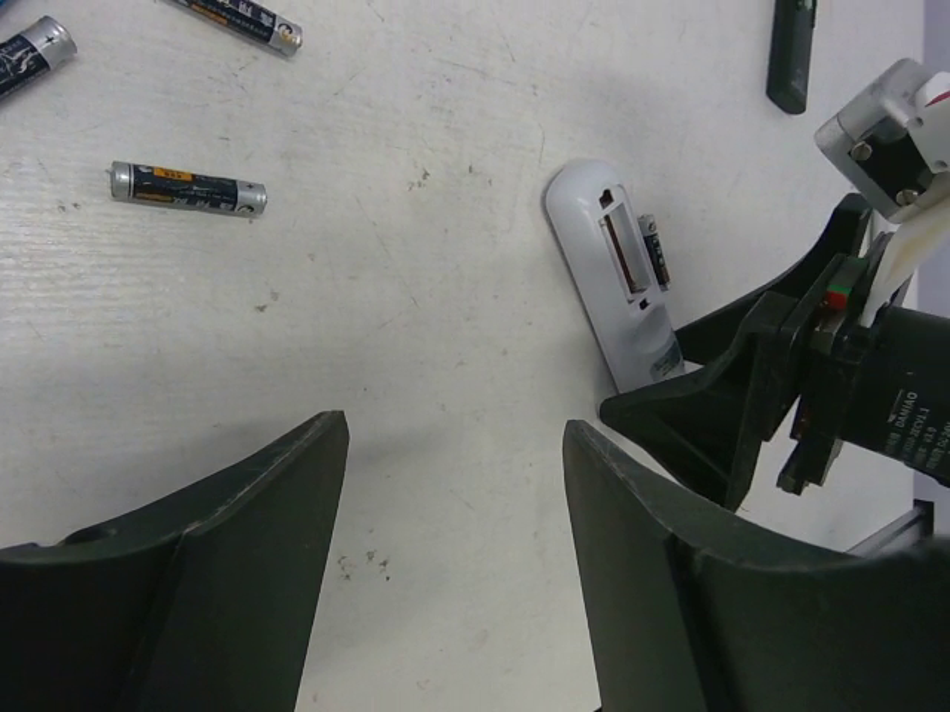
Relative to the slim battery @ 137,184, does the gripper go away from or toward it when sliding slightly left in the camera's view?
Toward

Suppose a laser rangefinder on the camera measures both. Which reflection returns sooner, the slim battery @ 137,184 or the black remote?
The slim battery

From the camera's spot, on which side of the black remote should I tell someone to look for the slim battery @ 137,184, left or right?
Left

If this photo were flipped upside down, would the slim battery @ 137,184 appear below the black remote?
No

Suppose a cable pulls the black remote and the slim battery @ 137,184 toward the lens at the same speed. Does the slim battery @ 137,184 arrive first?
Yes

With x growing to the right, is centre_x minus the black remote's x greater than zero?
No

